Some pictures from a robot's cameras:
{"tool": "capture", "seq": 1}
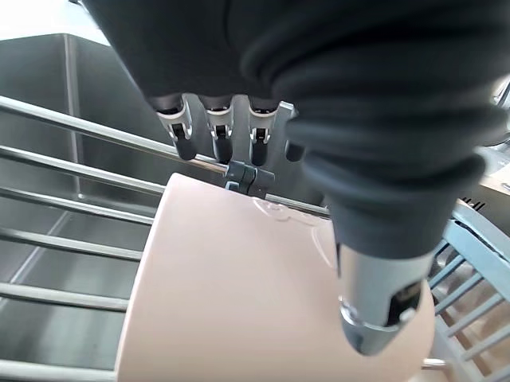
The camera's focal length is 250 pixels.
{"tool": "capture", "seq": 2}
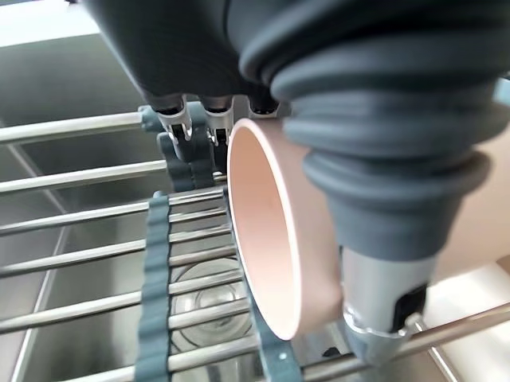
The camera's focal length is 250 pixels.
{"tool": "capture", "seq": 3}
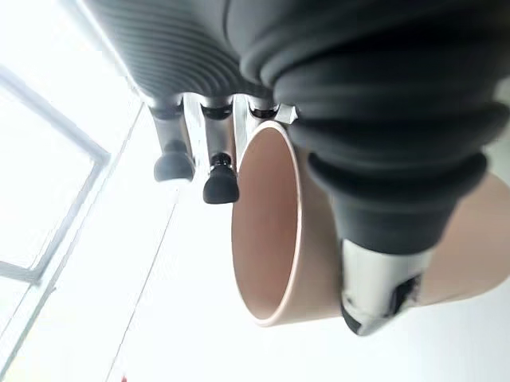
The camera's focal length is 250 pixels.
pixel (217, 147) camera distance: 15 centimeters
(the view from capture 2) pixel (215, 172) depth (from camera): 18 centimeters
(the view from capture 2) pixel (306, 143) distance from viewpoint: 6 centimeters
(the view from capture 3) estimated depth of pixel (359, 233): 7 centimeters
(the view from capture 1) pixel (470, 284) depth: 18 centimeters
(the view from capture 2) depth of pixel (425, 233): 6 centimeters
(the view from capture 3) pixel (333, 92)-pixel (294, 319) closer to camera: pixel (333, 92)
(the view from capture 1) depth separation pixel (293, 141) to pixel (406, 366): 4 centimeters
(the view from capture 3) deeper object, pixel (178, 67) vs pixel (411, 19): pixel (178, 67)
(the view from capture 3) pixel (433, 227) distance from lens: 6 centimeters
